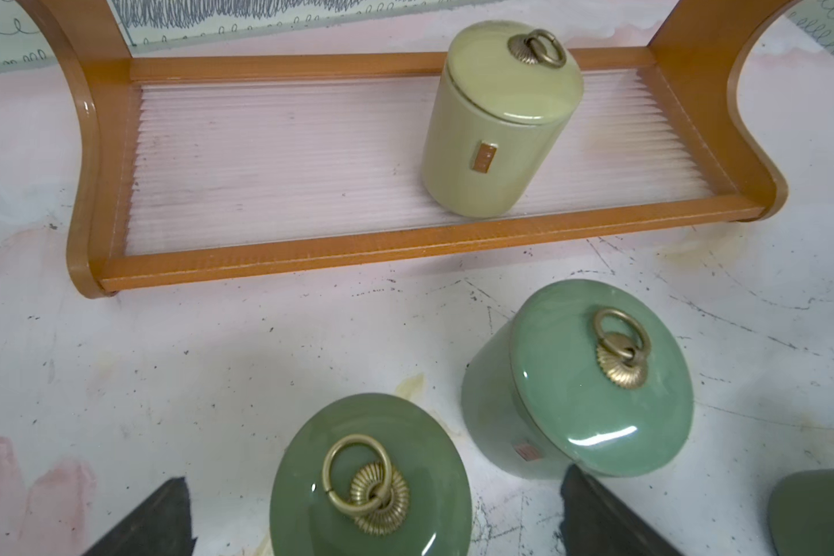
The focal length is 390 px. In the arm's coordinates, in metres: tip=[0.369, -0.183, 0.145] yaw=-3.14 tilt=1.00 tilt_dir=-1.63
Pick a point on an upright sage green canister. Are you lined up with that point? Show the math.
Upright sage green canister: at (369, 542)
Where the gripper would land if lowered vertically: (368, 505)
Offset right in the picture ≈ 0.001 m
Offset up in the picture ≈ -0.010 m
Picture right, in the arm's axes = (cos(yaw), sin(yaw)) = (cos(-3.14), sin(-3.14)) = (-1.000, -0.002)
Picture up, in the arm's axes = (-sin(yaw), cos(yaw)) = (0.002, -1.000)
Move = offset right * picture right + offset up * picture up = 0.001 * (-1.000, -0.002) + (-0.010) * (0.002, -1.000) = (-0.001, 0.010) m
Target = tip + move = (0.369, -0.183) + (-0.001, 0.010) = (0.368, -0.173) m
Length of the move = sqrt((-0.001)^2 + 0.010^2) = 0.010 m
Lined up (within 0.02 m)? 0.010 < 0.02, so yes
